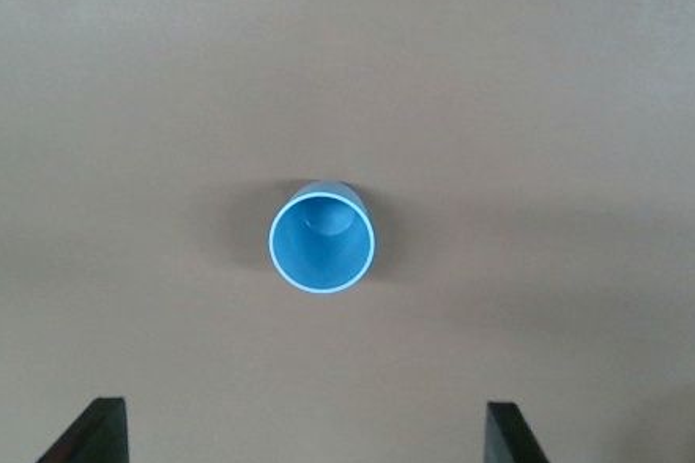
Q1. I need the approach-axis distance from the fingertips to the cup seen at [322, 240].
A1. 37.9cm

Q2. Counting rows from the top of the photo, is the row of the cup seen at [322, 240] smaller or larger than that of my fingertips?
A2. smaller

